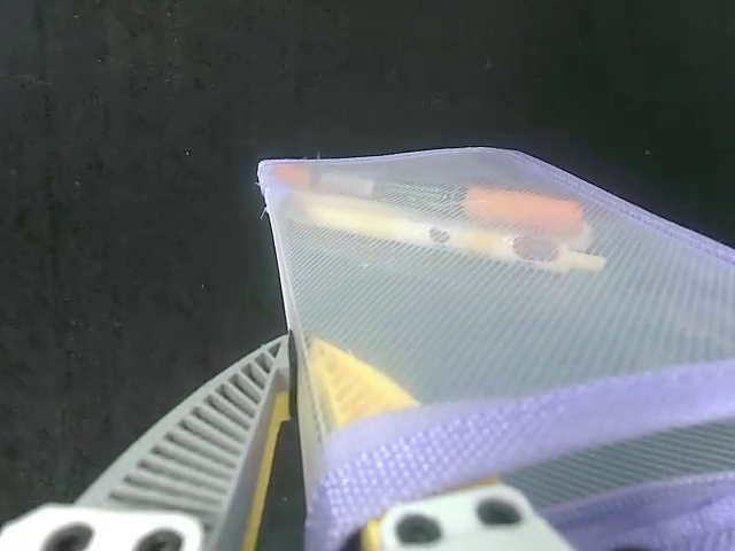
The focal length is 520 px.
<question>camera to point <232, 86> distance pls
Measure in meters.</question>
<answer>From the viewpoint of this photo, point <232, 86> is 0.261 meters away.</answer>
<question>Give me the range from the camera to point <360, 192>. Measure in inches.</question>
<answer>Point <360, 192> lies at roughly 9.8 inches from the camera.</answer>
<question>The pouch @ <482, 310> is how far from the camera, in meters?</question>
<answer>From the viewpoint of this photo, the pouch @ <482, 310> is 0.198 meters away.</answer>
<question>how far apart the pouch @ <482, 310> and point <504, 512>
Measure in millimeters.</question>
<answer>The pouch @ <482, 310> and point <504, 512> sit about 130 millimeters from each other.</answer>
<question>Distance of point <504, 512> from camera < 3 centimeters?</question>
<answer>No</answer>
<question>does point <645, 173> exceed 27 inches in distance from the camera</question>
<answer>No</answer>
